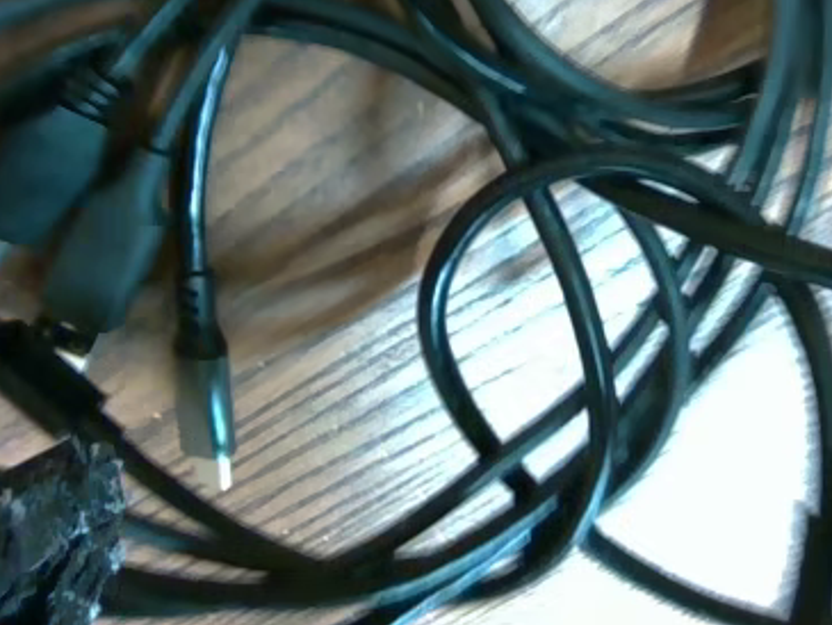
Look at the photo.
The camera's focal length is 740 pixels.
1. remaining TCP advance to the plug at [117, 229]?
4 cm
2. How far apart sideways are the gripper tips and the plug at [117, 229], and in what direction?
6 cm to the left
